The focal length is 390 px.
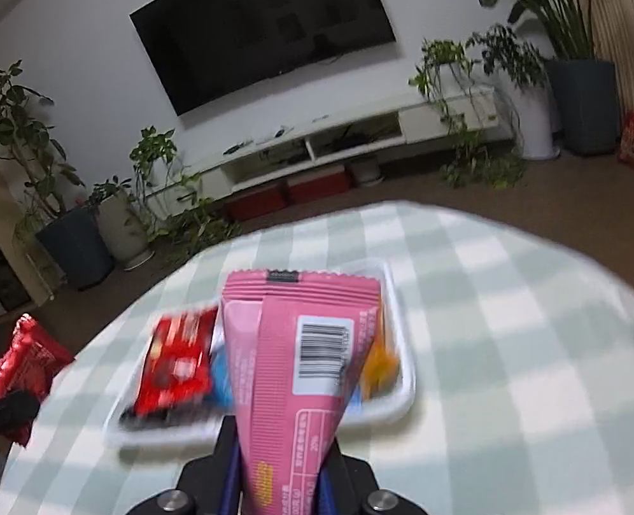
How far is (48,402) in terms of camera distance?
401mm

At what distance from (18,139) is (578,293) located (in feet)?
9.616

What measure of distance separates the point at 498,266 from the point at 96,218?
93.15 inches

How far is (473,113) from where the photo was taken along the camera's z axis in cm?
174.7

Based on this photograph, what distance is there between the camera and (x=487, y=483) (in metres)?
0.184

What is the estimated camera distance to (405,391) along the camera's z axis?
9.20 inches

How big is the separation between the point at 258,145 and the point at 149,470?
1.954m

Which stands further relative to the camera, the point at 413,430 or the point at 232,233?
the point at 232,233

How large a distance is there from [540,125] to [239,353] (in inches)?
85.20

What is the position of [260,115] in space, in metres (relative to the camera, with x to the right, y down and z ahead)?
(-0.310, -0.840, 2.171)

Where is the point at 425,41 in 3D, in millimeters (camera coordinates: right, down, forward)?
(616, -1217, 1875)

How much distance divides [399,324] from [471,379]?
0.230ft

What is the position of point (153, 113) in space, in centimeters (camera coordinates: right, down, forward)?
(-96.1, -92.1, 213.9)

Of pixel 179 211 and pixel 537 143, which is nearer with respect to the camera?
pixel 537 143

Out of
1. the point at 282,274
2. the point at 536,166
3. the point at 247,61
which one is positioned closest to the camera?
the point at 282,274

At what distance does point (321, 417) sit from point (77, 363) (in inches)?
20.39

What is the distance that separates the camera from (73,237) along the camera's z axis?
7.003 ft

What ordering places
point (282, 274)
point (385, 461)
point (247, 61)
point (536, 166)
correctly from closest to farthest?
point (282, 274) → point (385, 461) → point (536, 166) → point (247, 61)

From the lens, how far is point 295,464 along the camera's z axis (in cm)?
8.3

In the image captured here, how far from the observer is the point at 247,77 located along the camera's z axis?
204.3 cm

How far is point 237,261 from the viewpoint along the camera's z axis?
555 millimetres

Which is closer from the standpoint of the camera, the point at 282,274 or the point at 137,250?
the point at 282,274

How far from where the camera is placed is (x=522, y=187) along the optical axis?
1610 millimetres
